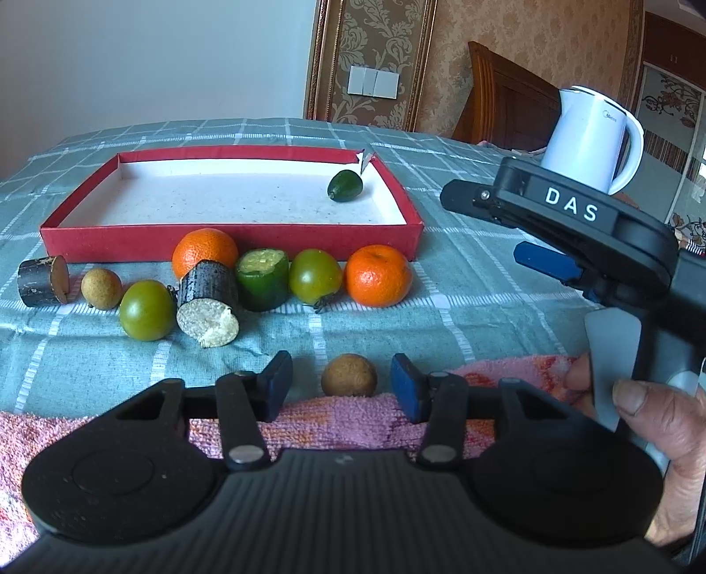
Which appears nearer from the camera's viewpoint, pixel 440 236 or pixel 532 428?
pixel 532 428

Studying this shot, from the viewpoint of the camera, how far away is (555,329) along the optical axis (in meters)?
0.223

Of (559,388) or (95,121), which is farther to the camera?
(95,121)

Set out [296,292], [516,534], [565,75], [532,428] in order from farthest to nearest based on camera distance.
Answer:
1. [565,75]
2. [296,292]
3. [532,428]
4. [516,534]

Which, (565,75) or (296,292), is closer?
(296,292)

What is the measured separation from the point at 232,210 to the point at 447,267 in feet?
0.656

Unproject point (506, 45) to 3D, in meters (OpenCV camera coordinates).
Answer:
(0.702, -1.011, 1.017)

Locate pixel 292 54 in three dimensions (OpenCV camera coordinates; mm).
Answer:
(-142, -635, 762)

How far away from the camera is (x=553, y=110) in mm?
1239

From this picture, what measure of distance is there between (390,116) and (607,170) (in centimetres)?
71.8

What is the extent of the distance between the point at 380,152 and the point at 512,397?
0.509 m

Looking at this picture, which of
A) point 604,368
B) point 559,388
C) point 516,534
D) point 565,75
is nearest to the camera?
point 516,534

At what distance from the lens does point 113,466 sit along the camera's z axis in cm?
4.6

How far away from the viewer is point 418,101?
0.977 metres

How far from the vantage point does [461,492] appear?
0.158ft

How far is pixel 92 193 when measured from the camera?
0.259 meters

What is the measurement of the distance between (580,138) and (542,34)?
127.7 centimetres

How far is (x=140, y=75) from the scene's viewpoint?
2.033ft

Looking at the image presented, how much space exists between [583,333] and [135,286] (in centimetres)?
32.8

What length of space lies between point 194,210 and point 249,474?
0.915 ft

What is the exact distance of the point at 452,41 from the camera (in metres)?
0.927

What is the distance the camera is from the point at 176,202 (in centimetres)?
28.8

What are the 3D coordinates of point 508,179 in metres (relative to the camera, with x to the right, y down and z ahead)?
(0.063, -0.038, 0.110)
